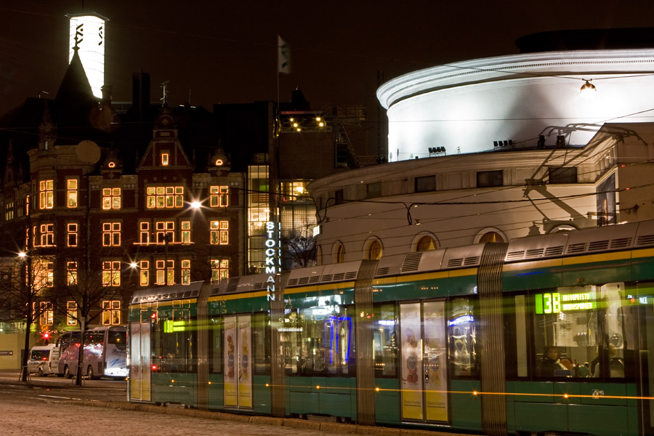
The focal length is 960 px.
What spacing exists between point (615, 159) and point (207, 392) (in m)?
19.3

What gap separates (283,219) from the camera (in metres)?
69.5

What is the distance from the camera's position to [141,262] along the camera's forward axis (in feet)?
233

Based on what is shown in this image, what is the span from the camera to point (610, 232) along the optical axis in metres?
13.7

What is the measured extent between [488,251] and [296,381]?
5668 millimetres

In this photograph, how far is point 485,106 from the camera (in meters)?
46.1

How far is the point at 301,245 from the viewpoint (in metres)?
66.8

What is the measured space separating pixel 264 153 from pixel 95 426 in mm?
55285

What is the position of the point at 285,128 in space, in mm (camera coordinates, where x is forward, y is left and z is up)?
(71625, 3105, 6616)

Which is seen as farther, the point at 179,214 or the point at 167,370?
the point at 179,214

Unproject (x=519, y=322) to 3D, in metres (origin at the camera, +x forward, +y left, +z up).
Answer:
(14.64, -2.93, -1.58)

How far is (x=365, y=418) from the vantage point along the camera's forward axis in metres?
17.5

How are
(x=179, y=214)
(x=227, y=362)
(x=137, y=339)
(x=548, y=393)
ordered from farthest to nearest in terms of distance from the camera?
(x=179, y=214) > (x=137, y=339) > (x=227, y=362) > (x=548, y=393)

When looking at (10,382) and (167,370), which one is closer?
(167,370)

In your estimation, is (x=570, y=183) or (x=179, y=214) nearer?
(x=570, y=183)

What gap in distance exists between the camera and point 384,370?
56.5ft

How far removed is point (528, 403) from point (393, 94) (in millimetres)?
38134

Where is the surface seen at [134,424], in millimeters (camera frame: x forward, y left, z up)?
(19359, 3876, -4138)

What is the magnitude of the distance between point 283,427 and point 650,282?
836 centimetres

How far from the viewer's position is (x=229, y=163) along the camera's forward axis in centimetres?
7212

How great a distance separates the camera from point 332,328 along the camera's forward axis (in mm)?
18438

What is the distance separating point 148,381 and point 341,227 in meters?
24.6

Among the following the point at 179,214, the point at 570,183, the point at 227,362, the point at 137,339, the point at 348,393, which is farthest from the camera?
the point at 179,214
